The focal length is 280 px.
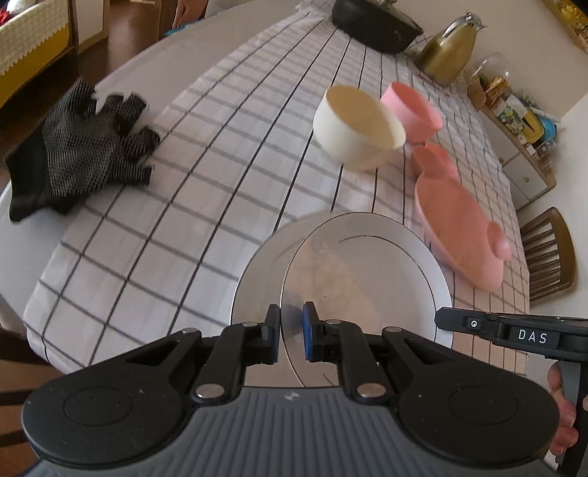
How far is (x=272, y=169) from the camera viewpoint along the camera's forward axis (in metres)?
0.274

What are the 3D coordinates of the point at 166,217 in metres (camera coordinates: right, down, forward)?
(-0.105, -0.023, 0.214)

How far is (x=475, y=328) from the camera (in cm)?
18.7

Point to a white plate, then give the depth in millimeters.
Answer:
[368,265], 200 millimeters

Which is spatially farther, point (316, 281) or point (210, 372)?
point (316, 281)

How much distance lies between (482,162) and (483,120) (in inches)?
17.44

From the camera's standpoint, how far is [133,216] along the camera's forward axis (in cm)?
20.3

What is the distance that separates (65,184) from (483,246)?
1.700 feet

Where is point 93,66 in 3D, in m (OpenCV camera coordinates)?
(-1.291, -1.160, 1.155)

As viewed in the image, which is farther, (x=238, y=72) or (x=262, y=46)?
(x=262, y=46)

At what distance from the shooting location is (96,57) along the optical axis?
3.932 ft

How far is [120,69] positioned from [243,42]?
21.8 centimetres

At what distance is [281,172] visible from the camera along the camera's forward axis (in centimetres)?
27.7

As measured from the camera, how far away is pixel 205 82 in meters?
0.300

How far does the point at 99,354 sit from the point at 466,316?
28.7cm

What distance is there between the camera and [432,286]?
21.2 cm

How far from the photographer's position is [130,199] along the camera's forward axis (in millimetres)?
207

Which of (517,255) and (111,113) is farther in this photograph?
(517,255)
